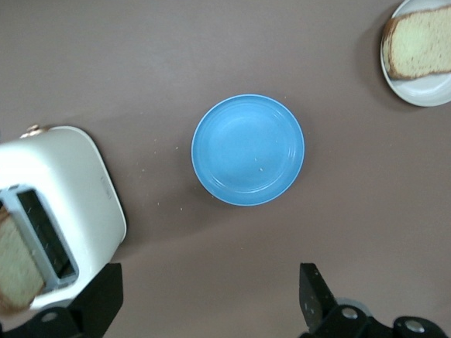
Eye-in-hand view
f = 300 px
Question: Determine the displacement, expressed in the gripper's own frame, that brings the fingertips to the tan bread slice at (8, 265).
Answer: 9.7 in to the left / 3.1 in down / 6.7 in forward.

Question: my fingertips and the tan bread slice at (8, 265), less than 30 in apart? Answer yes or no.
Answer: Yes.

